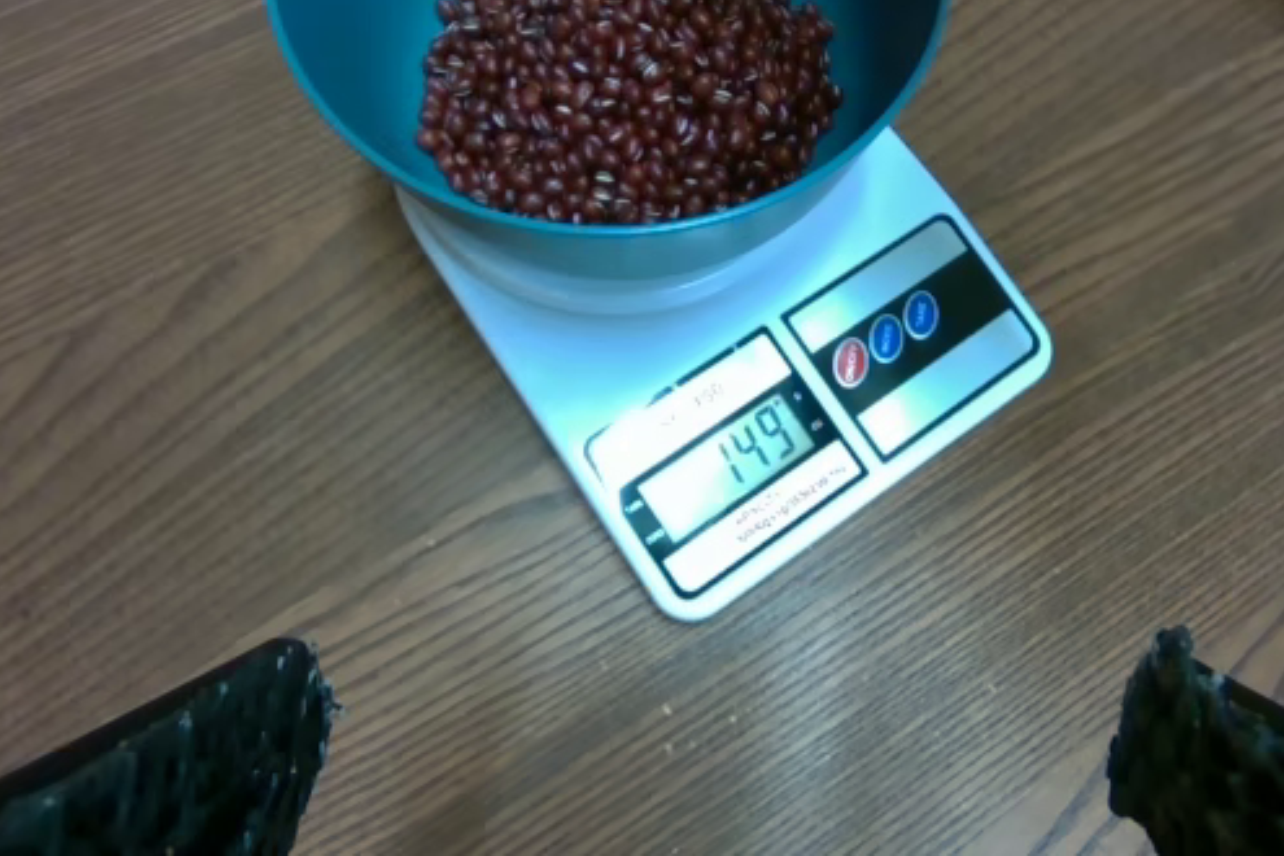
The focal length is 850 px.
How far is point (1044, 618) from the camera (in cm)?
26.2
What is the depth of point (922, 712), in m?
0.25
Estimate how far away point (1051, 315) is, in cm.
29.3
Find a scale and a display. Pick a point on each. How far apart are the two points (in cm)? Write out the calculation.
Scale: pixel (743, 390), depth ~ 25.7 cm
Display: pixel (743, 455), depth ~ 25.3 cm
Offset in the image plane ~ 1.9 cm
Depth offset = 25.7 - 25.3 = 0.4 cm
Distance = sqrt(offset in the image plane**2 + depth offset**2) = sqrt(1.9**2 + 0.4**2) = 1.9 cm
